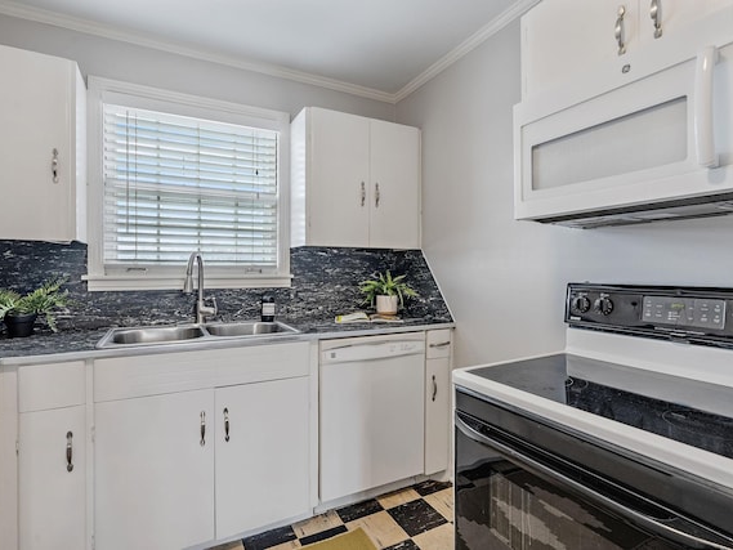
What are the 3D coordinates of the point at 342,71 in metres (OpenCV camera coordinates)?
(-0.15, -1.28, 2.51)

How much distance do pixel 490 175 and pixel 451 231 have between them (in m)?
0.41

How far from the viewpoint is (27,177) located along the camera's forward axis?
66.3 inches

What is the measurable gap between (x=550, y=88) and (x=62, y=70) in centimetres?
201

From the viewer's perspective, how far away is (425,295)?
260cm

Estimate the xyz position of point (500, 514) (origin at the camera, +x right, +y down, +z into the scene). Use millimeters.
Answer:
(376, 673, 1124)

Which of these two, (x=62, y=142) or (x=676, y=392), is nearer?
(x=676, y=392)

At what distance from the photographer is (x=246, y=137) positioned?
96.6 inches

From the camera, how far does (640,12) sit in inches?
42.5

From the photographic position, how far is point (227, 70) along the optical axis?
2371 millimetres

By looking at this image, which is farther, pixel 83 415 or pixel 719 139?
pixel 83 415

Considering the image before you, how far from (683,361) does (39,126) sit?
102 inches

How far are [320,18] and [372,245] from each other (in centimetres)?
123

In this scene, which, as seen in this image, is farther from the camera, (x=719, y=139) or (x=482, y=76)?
(x=482, y=76)

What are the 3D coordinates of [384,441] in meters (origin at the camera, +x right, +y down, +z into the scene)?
(0.10, 0.89, 2.14)

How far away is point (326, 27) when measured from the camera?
2042mm

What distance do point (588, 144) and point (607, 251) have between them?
516mm

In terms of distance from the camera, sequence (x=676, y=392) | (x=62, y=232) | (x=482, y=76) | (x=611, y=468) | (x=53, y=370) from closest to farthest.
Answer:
(x=611, y=468), (x=676, y=392), (x=53, y=370), (x=62, y=232), (x=482, y=76)

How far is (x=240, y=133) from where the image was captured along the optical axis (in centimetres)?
243

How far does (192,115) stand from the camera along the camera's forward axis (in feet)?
7.47

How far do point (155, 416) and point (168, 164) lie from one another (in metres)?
1.38

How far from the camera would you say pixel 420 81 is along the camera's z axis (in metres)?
2.60

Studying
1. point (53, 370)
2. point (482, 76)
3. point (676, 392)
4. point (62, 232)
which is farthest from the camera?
point (482, 76)
